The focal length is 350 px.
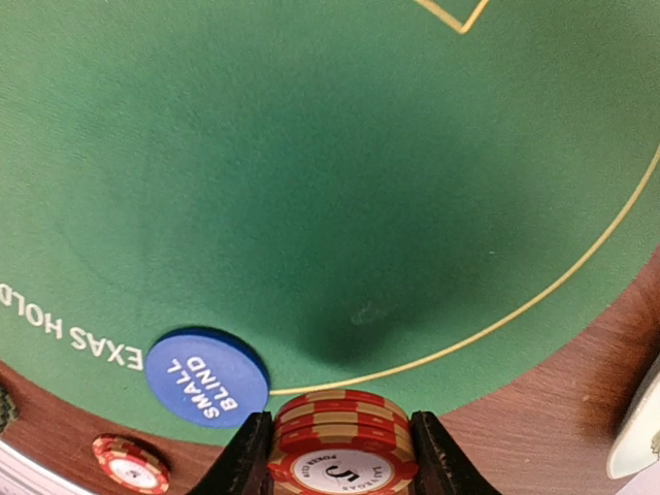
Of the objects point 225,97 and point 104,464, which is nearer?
point 225,97

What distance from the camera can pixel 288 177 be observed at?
0.097 metres

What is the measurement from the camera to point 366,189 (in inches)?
3.94

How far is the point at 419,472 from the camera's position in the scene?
0.062 metres

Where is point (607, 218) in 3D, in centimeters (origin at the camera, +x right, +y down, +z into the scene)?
(10.9, -1.1, 11.0)

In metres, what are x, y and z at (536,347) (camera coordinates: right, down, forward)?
(0.086, 0.044, 0.129)

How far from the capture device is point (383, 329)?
11.7 centimetres

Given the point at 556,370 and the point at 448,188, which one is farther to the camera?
the point at 556,370

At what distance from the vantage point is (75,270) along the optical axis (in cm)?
10.1

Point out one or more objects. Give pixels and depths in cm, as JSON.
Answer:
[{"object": "blue small-blind disc", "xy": [206, 376], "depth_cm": 11.5}, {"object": "green poker mat", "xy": [309, 186], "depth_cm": 9.8}]

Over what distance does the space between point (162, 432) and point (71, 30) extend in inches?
6.43

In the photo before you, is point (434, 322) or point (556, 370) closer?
point (434, 322)

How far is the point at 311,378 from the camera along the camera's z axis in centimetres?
12.3

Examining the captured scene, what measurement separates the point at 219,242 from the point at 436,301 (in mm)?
74

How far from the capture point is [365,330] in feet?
0.384

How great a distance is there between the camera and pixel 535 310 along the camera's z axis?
122 mm

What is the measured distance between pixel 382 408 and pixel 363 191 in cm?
6.0

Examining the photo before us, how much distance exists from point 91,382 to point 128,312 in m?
0.049
